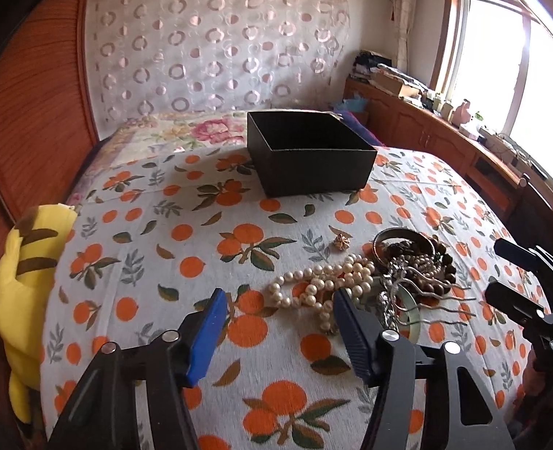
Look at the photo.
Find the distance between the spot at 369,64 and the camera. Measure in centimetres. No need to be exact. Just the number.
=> 156
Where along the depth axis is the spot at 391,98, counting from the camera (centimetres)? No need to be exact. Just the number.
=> 140
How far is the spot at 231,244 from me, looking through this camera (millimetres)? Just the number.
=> 191
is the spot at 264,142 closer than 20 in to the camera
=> yes
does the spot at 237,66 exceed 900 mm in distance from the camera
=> yes
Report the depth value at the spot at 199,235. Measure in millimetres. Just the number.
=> 195
